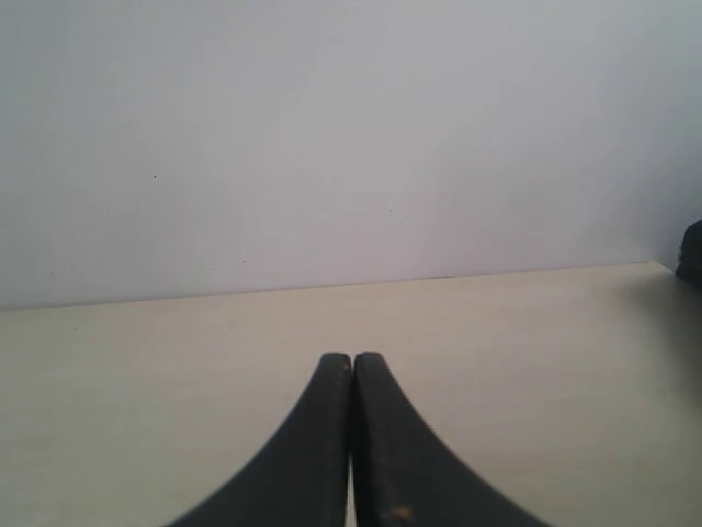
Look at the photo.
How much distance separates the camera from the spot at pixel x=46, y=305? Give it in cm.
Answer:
71.4 centimeters
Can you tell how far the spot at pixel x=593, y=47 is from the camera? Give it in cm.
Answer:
62.2 centimeters
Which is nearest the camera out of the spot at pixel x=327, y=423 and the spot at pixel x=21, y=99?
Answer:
the spot at pixel x=327, y=423
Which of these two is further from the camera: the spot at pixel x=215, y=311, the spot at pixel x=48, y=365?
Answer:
the spot at pixel x=215, y=311
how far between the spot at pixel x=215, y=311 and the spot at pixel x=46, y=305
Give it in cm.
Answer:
23.8 centimeters
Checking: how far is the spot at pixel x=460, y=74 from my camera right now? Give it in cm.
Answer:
62.7 centimeters
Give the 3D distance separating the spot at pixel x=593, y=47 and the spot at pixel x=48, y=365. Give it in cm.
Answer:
69.1 centimeters
